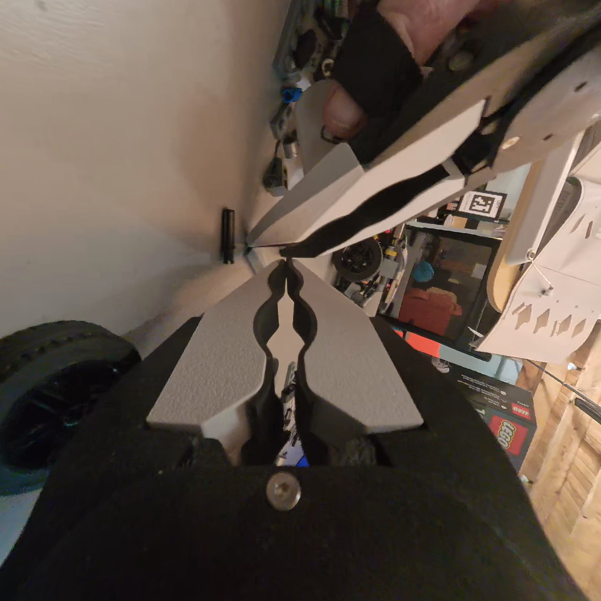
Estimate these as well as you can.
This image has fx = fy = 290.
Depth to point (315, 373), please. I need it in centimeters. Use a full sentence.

Measured from the camera, point (315, 373) is 7.7cm away.

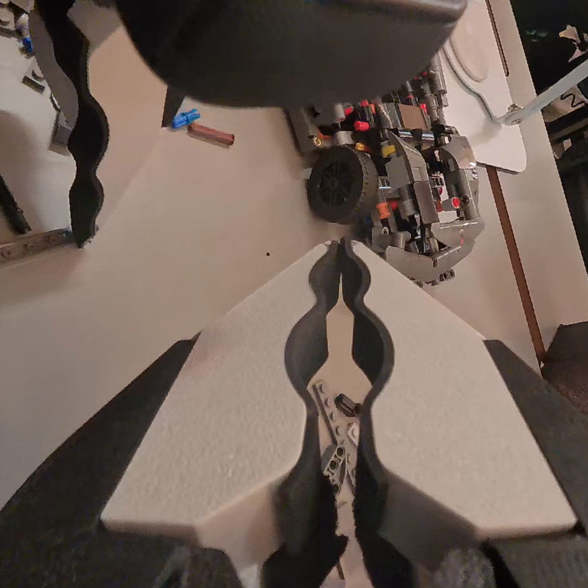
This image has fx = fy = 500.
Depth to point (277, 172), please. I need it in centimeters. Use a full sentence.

Measured from the camera, point (277, 172) is 28.7cm away.

